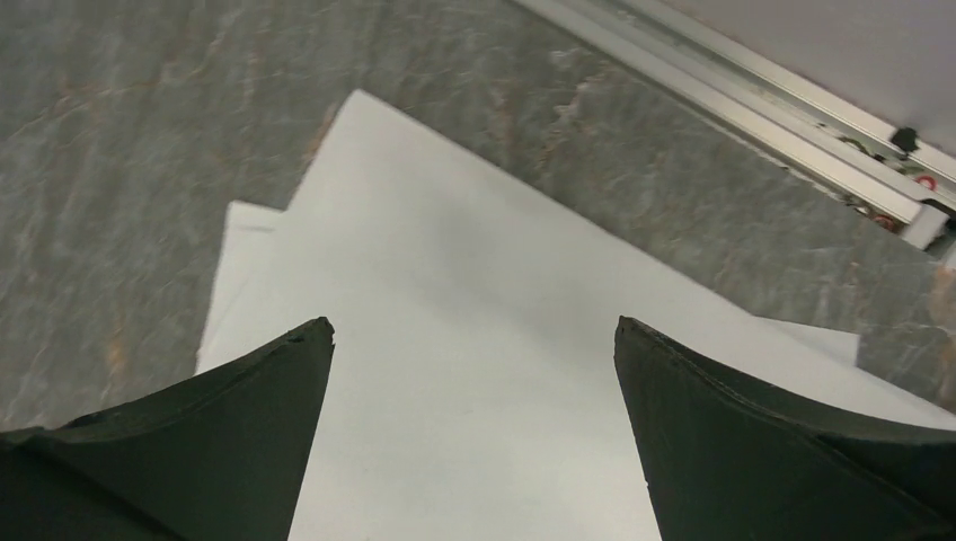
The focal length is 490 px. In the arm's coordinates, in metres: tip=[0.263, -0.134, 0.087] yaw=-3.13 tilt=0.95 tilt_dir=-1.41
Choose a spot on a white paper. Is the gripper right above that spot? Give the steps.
White paper: at (472, 287)
Where the gripper would land: (507, 317)
Offset right in the image ≈ -0.017 m
Offset up in the image ≈ 0.013 m
Image right, in the arm's axes = (cos(yaw), sin(yaw)) = (cos(-3.13), sin(-3.13)) = (-1.000, -0.012)
Image up, in the arm's axes = (-sin(yaw), cos(yaw)) = (0.012, -1.000)
Move = offset right × image right + offset up × image up = -0.017 × (-1.000, -0.012) + 0.013 × (0.012, -1.000) = (0.017, -0.013) m
New position = tip + move = (0.263, -0.134) + (0.017, -0.013) = (0.280, -0.147) m
Length of the move = √(0.017² + (-0.013)²) = 0.021 m
Lined up (within 0.02 m)? 0.021 ≥ 0.02, so no
